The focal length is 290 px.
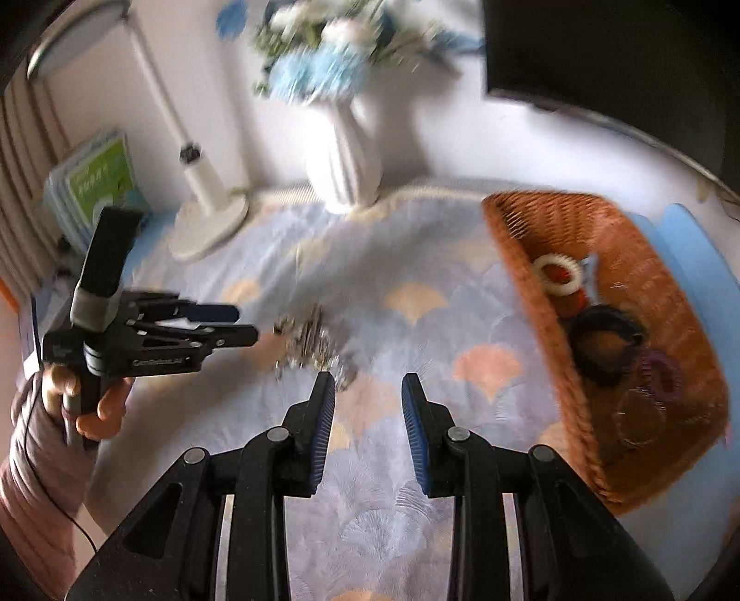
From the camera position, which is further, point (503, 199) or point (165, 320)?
point (503, 199)

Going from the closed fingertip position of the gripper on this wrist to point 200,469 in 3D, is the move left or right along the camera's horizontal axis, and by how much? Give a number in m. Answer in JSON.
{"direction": "left", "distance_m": 0.047}

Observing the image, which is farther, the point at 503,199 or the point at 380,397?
the point at 503,199

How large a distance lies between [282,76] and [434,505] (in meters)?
0.395

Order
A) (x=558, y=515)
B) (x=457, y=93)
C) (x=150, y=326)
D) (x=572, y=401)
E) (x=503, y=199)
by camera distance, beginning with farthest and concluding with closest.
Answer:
(x=457, y=93)
(x=503, y=199)
(x=150, y=326)
(x=572, y=401)
(x=558, y=515)

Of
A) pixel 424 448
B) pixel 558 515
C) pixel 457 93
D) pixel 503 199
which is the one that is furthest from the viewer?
pixel 457 93

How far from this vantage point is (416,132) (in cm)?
34.8

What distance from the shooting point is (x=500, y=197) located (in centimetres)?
24.9

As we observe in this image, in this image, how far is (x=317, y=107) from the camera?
24.7 centimetres

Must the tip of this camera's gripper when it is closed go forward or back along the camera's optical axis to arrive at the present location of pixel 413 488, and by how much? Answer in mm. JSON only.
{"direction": "forward", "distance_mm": 36}

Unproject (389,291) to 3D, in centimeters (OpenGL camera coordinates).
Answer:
(1.9, 1.6, -27.6)

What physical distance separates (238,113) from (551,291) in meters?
0.506

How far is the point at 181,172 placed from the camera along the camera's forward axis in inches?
17.99

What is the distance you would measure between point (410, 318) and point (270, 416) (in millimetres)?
149

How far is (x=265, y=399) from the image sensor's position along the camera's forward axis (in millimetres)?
223

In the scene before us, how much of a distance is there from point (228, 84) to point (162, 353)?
0.433 m

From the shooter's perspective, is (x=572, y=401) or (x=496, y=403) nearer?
(x=572, y=401)

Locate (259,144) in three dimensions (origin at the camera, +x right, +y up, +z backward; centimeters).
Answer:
(-18.7, 27.8, -40.0)

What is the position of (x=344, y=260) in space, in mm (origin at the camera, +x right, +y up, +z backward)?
(-28, 54, -314)

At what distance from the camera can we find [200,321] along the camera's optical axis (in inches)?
8.91

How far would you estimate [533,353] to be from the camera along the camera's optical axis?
0.212m

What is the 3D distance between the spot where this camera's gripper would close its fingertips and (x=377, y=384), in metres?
0.093

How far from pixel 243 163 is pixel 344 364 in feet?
1.395

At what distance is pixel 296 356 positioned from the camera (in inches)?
9.65

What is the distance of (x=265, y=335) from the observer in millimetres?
264

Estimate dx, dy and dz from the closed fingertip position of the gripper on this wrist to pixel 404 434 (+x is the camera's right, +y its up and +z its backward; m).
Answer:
(0.024, -0.055, -0.062)

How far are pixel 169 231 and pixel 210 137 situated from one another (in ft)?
0.675
